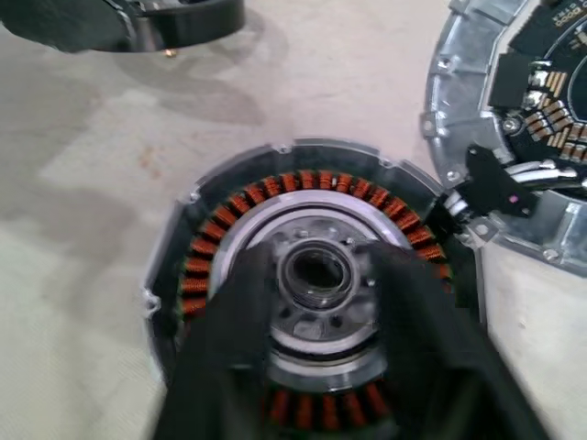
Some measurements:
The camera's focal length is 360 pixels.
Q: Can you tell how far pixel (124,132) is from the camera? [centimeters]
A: 15.8
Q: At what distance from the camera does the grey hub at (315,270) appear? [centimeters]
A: 10.1
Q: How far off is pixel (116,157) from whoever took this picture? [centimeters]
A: 15.0
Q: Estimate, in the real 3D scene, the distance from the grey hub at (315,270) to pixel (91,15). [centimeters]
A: 8.4
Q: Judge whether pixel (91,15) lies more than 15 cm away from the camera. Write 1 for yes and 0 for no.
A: 0
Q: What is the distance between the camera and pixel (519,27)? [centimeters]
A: 9.3
